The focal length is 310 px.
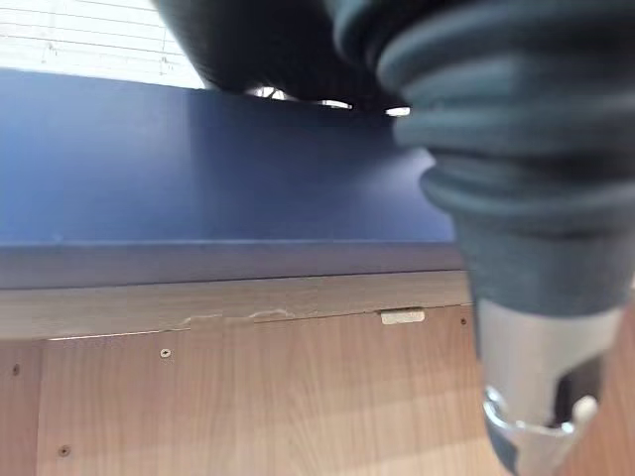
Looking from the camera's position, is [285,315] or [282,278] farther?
[285,315]

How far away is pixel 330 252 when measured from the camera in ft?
0.24

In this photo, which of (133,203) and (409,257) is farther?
(409,257)

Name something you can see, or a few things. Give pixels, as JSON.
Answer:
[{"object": "folder", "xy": [219, 169]}]

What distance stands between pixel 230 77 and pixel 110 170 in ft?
0.14

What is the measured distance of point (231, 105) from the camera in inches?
3.26

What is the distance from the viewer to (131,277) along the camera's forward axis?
76 millimetres

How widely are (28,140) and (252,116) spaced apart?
48 mm

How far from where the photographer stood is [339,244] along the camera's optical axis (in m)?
0.07

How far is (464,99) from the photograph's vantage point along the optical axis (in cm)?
4.8

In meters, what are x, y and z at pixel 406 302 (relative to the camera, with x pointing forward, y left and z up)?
(0.134, -0.035, -0.020)

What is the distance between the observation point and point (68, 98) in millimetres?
69

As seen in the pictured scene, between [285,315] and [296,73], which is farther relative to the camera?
[285,315]

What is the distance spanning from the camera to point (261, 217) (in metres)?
0.07

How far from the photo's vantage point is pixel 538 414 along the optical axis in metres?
0.06

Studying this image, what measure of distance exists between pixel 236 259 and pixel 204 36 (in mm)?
54

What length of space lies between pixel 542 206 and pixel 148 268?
0.258ft

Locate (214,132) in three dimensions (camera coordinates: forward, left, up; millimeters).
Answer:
(78, 27, 31)
